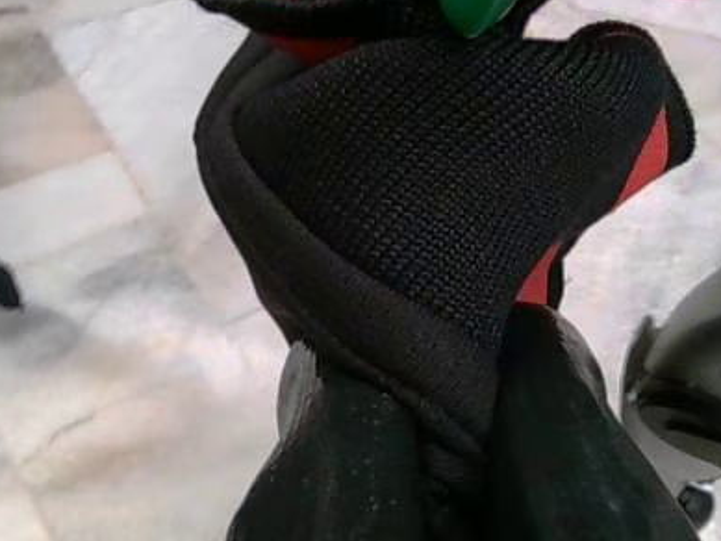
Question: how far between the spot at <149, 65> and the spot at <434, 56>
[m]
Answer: 1.05

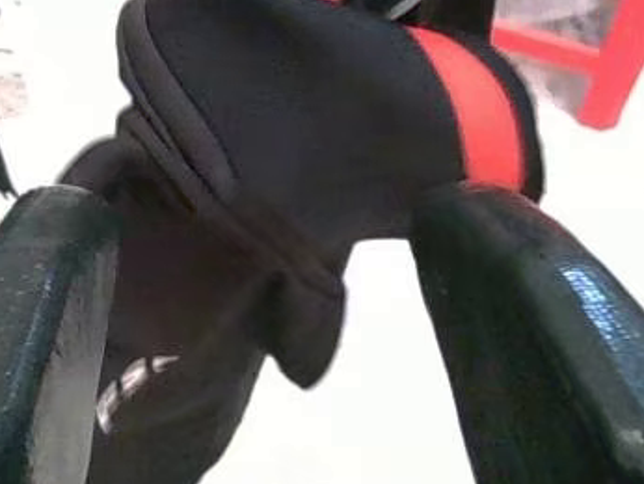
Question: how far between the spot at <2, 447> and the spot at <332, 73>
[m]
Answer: 0.14

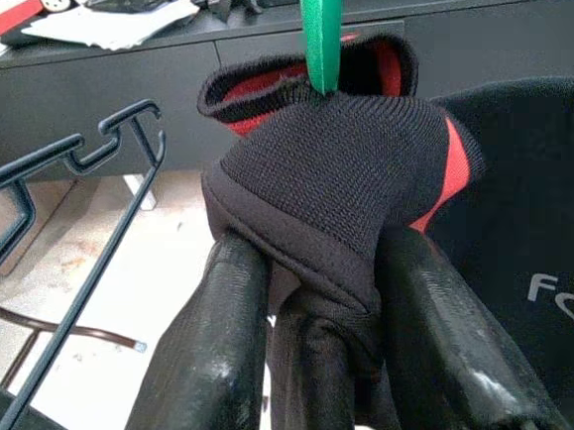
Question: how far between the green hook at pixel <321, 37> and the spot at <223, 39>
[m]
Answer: 0.81

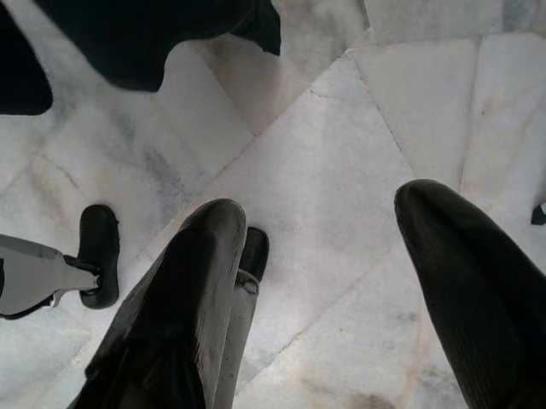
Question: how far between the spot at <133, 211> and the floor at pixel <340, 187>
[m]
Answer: 0.39

